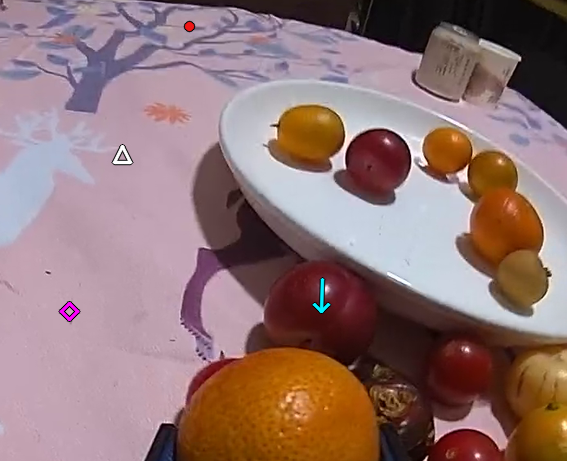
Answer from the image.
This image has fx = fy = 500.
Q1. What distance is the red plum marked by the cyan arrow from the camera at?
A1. 17.0 cm or so.

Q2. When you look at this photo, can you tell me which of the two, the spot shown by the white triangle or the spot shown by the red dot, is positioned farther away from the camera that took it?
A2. Probably the spot shown by the red dot.

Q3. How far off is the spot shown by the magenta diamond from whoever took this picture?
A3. Maybe 17.7 cm.

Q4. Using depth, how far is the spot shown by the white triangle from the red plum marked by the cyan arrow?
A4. It's about 17.0 cm.

